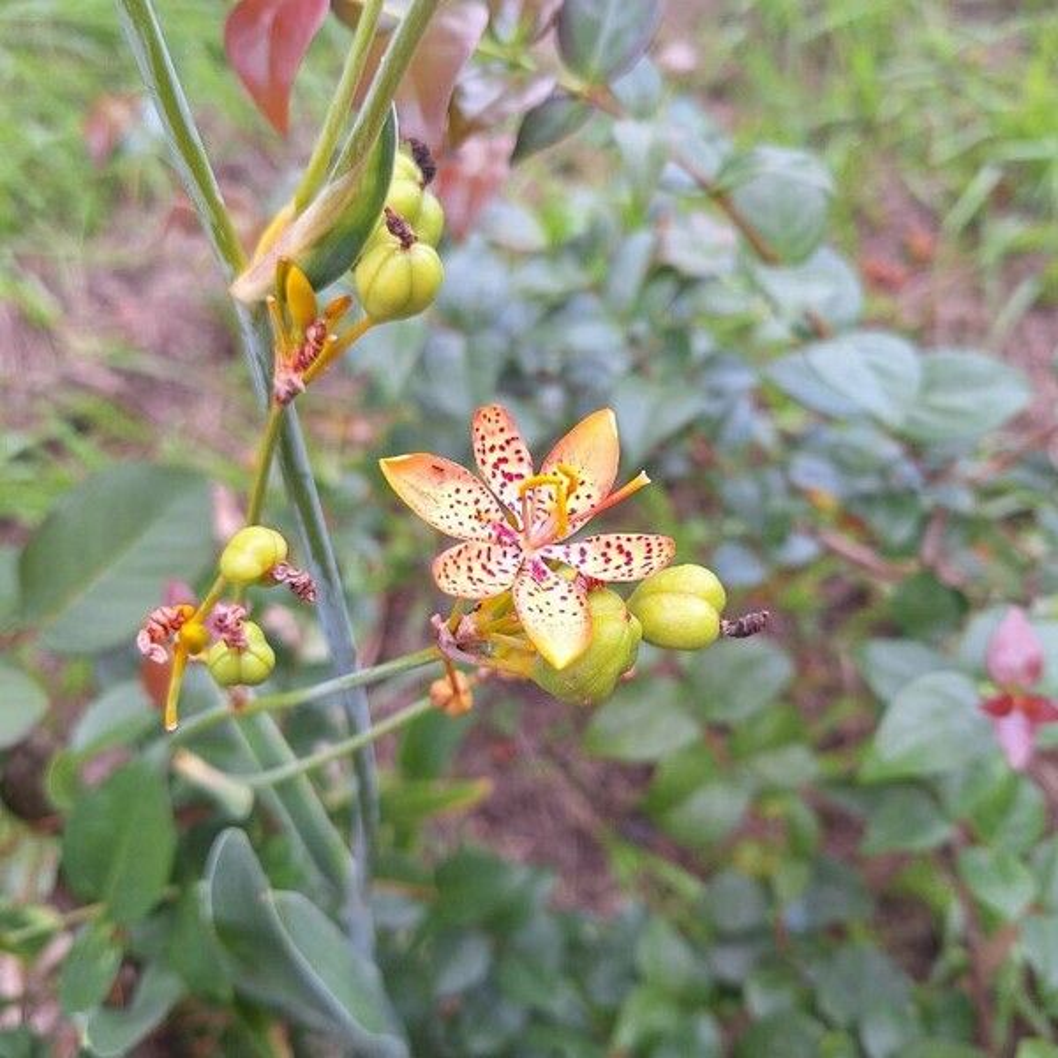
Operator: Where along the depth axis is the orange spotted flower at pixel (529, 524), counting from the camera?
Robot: Around 0.343 m
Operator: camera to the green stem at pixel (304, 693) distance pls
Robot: Around 0.348 m
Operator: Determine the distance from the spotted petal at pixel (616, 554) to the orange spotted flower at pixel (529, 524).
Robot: Around 0.019 m
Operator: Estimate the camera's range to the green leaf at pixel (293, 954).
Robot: Around 0.378 m
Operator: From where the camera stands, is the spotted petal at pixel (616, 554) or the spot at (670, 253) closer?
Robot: The spotted petal at pixel (616, 554)
